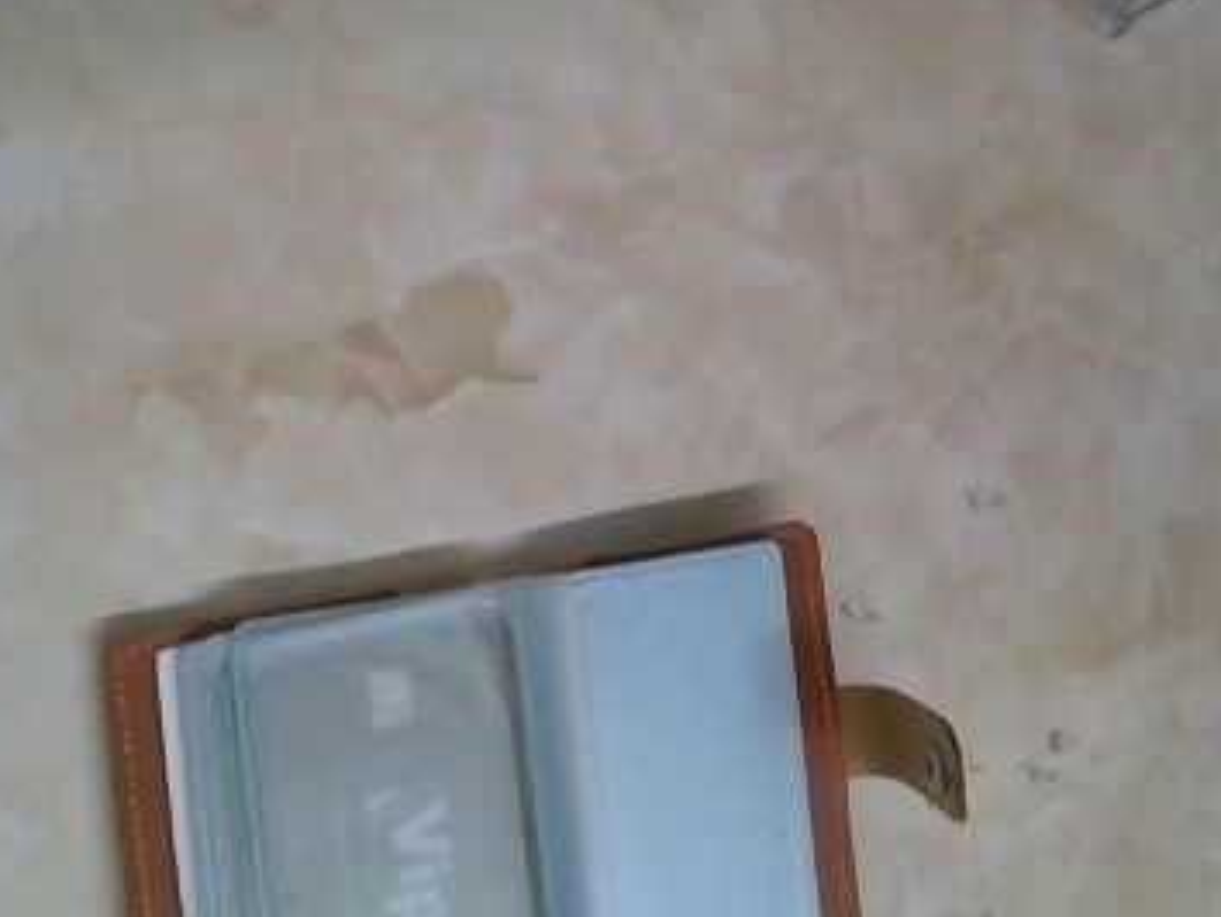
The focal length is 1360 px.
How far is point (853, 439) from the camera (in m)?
0.343
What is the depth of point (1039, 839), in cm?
36.2
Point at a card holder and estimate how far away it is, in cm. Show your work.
Location: (470, 832)
Edge pixels: (130, 901), (960, 766)
Apparent size = sqrt((960 - 130)**2 + (901 - 766)**2) = 841 px
True size ~ 16.9 cm
Depth = focal length * true size / apparent size = 1360 * 16.9 / 841 = 27.3 cm
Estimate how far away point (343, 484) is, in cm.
27.7
